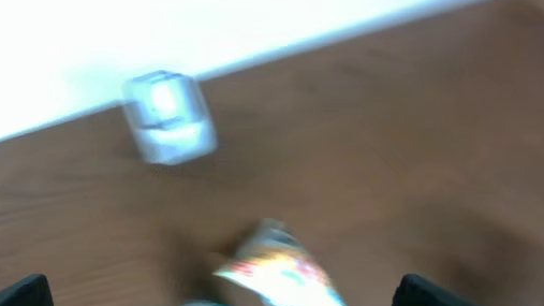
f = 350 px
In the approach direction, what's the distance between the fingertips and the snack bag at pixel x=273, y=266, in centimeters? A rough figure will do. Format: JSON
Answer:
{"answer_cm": 26}
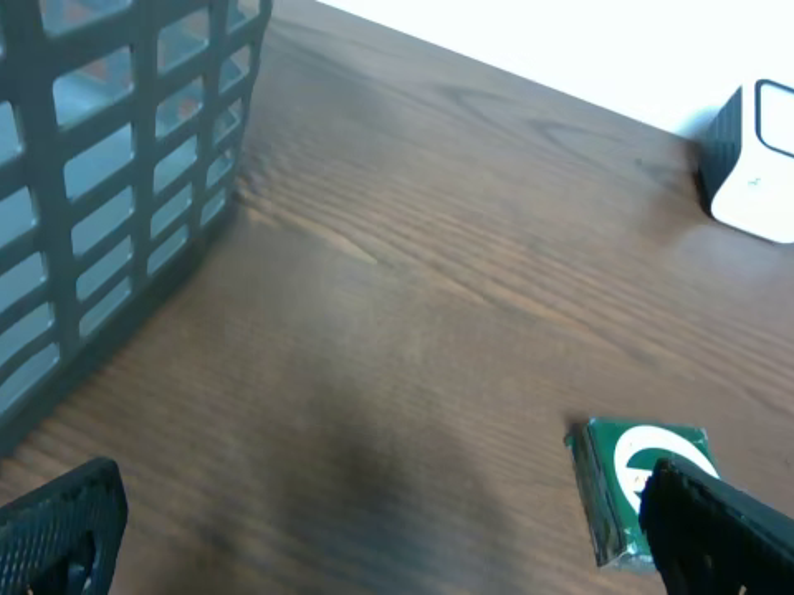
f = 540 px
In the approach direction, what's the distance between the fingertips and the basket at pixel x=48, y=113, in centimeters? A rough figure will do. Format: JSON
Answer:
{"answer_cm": 5}
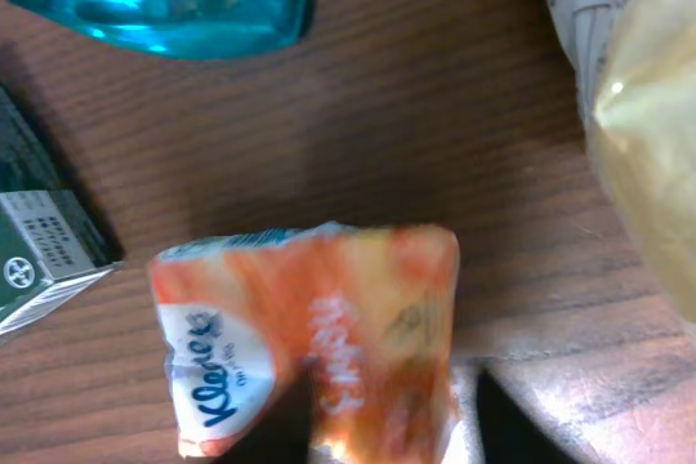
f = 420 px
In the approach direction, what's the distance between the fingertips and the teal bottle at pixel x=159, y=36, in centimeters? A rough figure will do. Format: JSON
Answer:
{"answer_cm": 4}
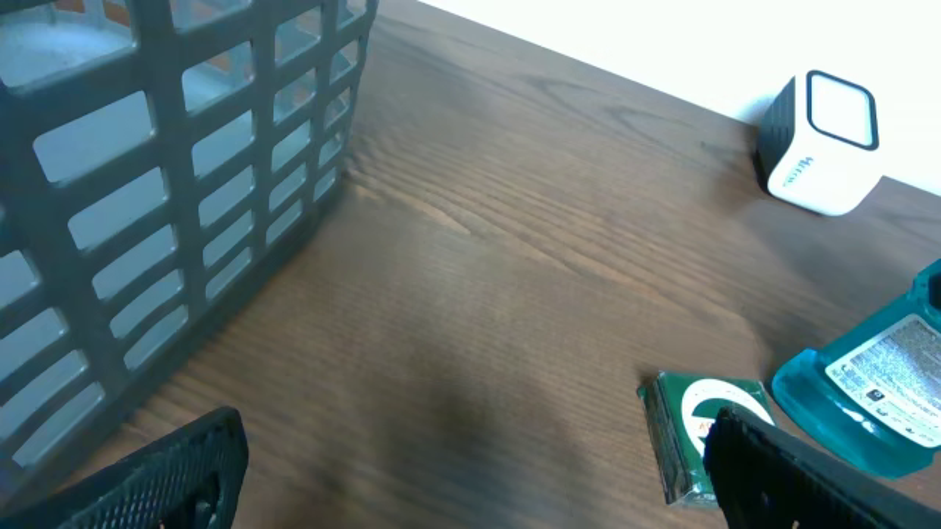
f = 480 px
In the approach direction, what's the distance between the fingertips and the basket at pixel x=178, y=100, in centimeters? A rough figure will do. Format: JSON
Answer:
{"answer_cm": 5}
